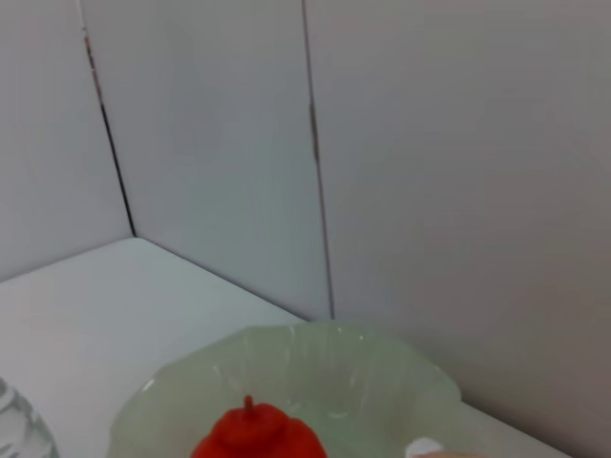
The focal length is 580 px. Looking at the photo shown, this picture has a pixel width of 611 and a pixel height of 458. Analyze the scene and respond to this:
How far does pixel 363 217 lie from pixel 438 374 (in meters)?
0.135

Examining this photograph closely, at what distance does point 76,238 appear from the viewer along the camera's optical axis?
77.6cm

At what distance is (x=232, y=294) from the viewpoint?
24.60 inches

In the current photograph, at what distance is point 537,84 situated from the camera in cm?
31.0

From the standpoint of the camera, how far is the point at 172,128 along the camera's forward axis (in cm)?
63.4

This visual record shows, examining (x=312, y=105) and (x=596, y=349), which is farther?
(x=312, y=105)

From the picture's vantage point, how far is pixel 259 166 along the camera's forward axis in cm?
53.3

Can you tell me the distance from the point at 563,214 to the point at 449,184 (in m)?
0.076

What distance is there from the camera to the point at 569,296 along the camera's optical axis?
1.117ft

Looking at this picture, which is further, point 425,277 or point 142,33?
point 142,33

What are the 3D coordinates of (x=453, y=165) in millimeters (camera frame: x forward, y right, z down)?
(369, 90, -41)

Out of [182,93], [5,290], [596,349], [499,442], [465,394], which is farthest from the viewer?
[5,290]

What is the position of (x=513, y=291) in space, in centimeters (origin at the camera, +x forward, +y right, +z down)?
(36.9, 12.8, 3.9)

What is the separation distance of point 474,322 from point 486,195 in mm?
96

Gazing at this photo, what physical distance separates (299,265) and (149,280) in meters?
0.227

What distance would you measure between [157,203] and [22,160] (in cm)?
16.5

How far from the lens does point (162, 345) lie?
545mm

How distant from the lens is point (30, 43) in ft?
2.229

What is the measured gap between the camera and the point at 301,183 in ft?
1.624

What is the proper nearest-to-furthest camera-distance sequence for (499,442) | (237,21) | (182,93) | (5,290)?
(499,442) → (237,21) → (182,93) → (5,290)

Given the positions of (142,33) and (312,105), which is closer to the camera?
(312,105)

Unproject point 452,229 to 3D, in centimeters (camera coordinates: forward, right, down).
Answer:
(38.8, 9.4, -0.1)

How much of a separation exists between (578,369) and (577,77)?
0.572 feet
